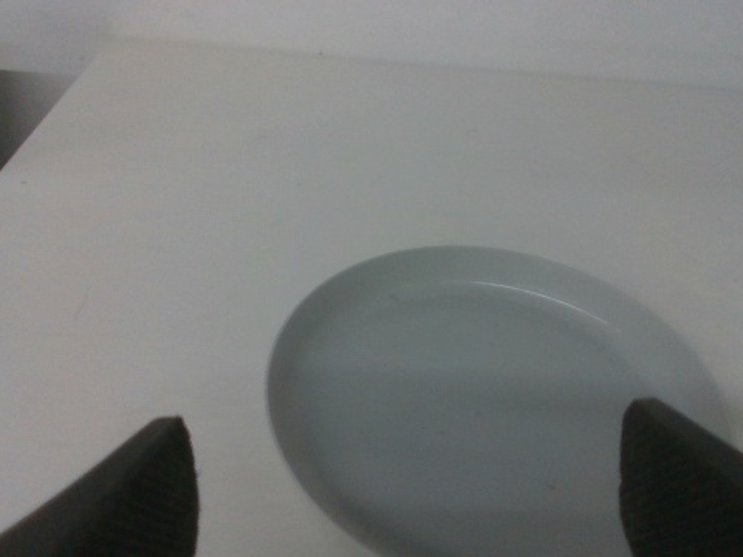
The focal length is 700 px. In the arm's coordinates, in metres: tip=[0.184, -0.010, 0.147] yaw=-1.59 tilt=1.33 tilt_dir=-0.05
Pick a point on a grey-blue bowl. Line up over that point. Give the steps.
Grey-blue bowl: pixel (493, 386)
Going straight down, the gripper lands: below the image
Offset right in the image ~ 0.050 m
Offset up in the image ~ 0.137 m
Image right, in the arm's axes = (cos(yaw), sin(yaw)) = (cos(-1.59), sin(-1.59)) = (-0.019, -1.000)
Image up, in the arm's axes = (-sin(yaw), cos(yaw)) = (1.000, -0.019)
Move = offset right * image right + offset up * image up = 0.050 * (-0.019, -1.000) + 0.137 * (1.000, -0.019) = (0.136, -0.053) m
Goal = tip + move = (0.184, -0.010) + (0.136, -0.053) = (0.320, -0.063) m
Length of the move = sqrt(0.136**2 + (-0.053)**2) = 0.146 m
Already lined up (within 0.02 m)? 0.146 >= 0.02, so no
